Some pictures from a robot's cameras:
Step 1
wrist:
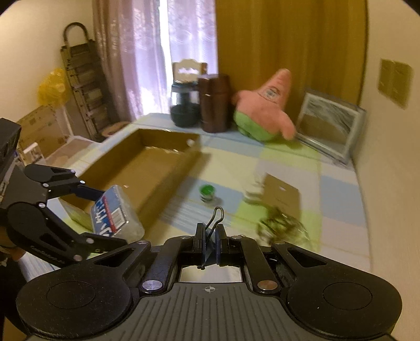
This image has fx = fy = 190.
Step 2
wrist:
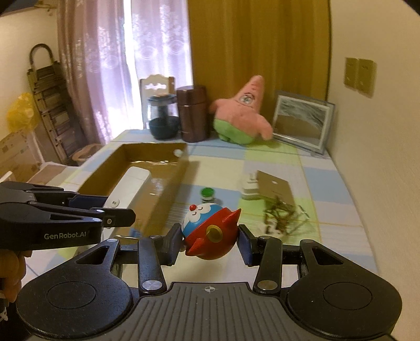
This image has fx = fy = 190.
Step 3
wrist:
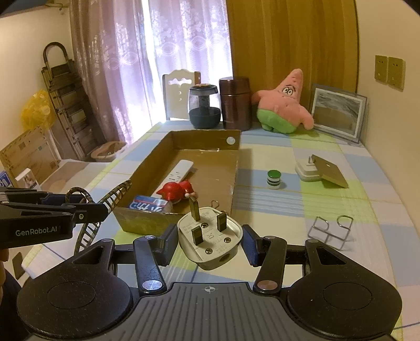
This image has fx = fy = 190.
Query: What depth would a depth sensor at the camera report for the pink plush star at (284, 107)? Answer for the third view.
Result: 0.57 m.
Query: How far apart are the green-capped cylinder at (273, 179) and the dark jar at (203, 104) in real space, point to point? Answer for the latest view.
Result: 0.44 m.
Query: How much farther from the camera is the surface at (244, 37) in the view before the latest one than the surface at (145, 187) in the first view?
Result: 0.08 m.
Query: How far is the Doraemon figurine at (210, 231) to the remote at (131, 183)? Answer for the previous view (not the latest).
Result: 0.14 m.
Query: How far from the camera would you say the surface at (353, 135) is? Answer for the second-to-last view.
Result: 0.41 m.
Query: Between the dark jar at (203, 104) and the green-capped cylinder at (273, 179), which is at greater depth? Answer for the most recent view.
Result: The dark jar.
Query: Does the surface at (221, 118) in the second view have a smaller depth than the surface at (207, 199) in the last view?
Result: Nope.
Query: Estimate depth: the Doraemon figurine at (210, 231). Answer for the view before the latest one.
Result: 0.12 m.
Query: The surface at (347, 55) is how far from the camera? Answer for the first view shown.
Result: 0.40 m.
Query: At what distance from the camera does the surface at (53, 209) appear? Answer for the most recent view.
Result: 0.11 m.
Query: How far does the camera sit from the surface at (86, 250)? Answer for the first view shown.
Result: 0.15 m.
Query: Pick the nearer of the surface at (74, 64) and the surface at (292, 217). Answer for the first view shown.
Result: The surface at (292, 217).
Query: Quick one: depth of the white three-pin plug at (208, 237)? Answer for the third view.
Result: 0.13 m.
